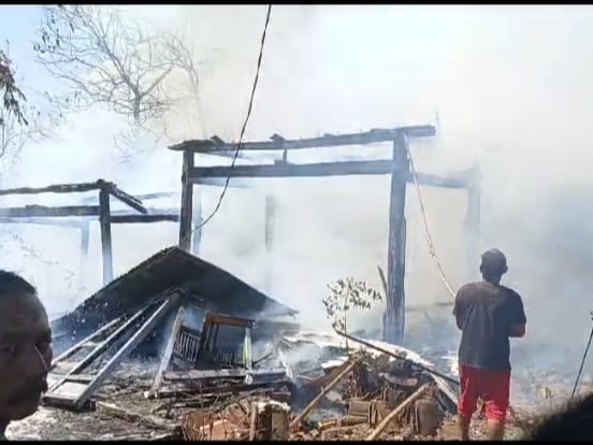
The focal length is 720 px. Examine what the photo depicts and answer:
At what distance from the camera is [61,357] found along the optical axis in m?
8.39

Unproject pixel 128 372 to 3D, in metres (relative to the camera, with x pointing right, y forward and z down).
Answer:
(-2.15, 9.11, 1.92)

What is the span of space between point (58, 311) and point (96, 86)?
921cm

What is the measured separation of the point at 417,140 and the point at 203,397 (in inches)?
154

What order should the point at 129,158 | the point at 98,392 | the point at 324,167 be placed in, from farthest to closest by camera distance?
the point at 129,158 > the point at 324,167 > the point at 98,392

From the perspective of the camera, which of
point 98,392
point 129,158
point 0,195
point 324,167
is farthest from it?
point 129,158

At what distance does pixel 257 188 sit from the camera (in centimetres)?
1234

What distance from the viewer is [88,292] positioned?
584 inches

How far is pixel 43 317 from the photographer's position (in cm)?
177

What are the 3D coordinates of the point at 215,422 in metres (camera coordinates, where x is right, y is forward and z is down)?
(-0.74, 6.52, 1.83)

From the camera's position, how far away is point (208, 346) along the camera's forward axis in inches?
360

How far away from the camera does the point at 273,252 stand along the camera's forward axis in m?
12.6

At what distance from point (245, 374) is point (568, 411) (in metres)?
7.70

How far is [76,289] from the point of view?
1575 centimetres

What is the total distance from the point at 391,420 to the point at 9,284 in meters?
5.74

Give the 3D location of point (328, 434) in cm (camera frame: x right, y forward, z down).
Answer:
(30, 690, 203)

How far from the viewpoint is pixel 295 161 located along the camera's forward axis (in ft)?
34.4

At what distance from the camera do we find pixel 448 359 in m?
9.14

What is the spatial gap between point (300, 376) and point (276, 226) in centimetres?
519

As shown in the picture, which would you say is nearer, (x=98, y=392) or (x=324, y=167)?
(x=98, y=392)

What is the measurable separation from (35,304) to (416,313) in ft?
40.7

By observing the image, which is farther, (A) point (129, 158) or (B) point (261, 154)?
(A) point (129, 158)

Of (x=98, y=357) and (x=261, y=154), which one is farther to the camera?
(x=261, y=154)
